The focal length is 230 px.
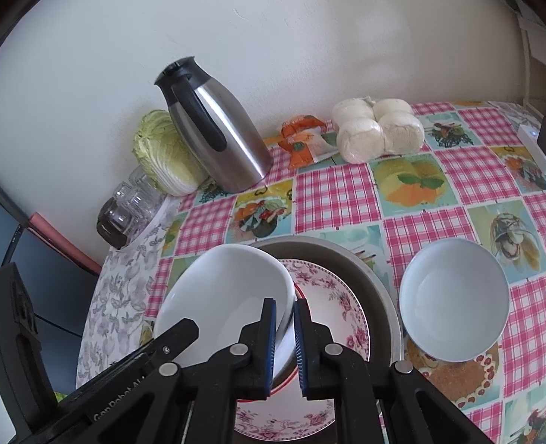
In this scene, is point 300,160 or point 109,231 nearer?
point 300,160

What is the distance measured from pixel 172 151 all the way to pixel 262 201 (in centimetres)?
21.7

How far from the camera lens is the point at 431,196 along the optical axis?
0.852 ft

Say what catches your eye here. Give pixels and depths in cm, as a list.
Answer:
- orange packet (302,138): 38.6 cm
- steel jug (216,130): 30.6 cm

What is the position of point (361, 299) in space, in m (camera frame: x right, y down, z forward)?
(0.076, 0.066, 0.179)

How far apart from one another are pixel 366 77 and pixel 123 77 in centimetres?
59.3

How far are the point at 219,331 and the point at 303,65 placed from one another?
0.508 m

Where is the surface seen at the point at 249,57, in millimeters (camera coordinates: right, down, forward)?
(-53, -360, 404)

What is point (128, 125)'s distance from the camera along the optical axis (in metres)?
0.527

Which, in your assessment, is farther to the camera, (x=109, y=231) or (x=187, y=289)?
(x=109, y=231)

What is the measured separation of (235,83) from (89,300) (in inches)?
57.42

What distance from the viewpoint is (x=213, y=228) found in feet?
1.335

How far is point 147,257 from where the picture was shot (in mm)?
465

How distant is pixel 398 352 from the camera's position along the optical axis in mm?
134

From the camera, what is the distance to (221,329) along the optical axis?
18.4cm

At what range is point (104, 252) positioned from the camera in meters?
1.141

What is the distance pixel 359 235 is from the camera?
278 mm

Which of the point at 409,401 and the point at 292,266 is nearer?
the point at 409,401
